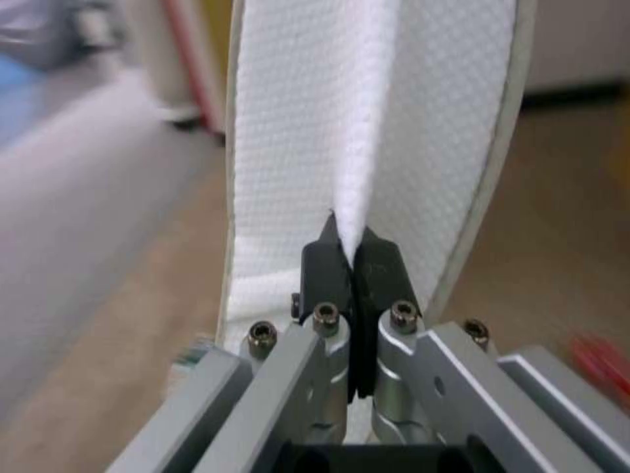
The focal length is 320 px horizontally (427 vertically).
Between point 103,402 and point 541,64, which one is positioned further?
point 541,64

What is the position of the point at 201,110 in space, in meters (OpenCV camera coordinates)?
(-0.553, -0.456, 1.508)

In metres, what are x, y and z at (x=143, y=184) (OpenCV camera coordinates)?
(-0.718, -0.162, 1.300)

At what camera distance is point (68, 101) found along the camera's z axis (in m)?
2.733

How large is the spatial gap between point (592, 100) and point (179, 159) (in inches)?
58.06

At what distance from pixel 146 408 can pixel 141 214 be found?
686 millimetres

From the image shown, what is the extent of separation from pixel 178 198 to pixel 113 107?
1.749 meters

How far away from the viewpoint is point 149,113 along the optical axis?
1991 mm

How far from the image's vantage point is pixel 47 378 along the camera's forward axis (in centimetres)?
72.4

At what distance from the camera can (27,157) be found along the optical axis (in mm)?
2058

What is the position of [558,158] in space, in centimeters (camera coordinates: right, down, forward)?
(60.2, -14.4, 76.7)

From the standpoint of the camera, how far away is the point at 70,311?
0.866m

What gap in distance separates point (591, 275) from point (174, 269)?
941mm

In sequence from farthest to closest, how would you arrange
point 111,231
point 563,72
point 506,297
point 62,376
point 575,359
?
point 111,231 → point 563,72 → point 62,376 → point 506,297 → point 575,359

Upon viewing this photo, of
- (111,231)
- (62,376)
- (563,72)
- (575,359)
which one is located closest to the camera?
(575,359)

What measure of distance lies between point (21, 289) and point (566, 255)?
4.914 feet

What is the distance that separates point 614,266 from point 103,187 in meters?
1.716

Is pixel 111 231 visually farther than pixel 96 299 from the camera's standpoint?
Yes

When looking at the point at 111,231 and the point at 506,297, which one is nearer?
the point at 506,297

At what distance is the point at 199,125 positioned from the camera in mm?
1610

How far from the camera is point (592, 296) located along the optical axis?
20.64 inches

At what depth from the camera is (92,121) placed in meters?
2.249

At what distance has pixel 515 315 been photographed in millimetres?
539
